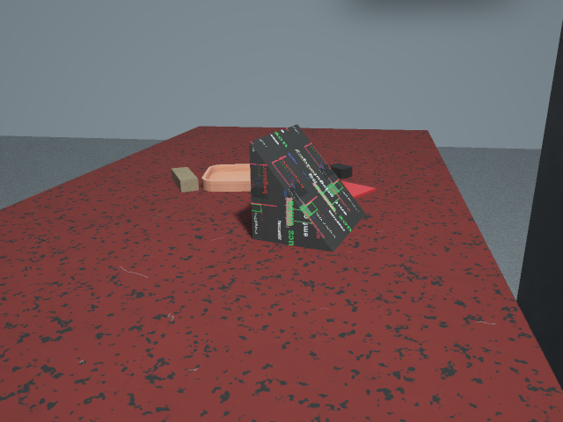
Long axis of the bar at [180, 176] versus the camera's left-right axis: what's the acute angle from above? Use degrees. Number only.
69
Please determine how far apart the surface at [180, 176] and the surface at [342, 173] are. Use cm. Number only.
22
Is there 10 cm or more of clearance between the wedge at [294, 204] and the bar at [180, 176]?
yes
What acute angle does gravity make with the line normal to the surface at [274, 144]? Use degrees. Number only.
49
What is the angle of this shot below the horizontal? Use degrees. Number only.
19
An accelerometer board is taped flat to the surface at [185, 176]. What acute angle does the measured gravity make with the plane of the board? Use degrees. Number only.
89
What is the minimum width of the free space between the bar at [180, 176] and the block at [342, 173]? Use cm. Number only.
18
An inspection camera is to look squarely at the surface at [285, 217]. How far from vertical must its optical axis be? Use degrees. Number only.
90
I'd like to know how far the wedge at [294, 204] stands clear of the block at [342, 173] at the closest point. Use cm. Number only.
13
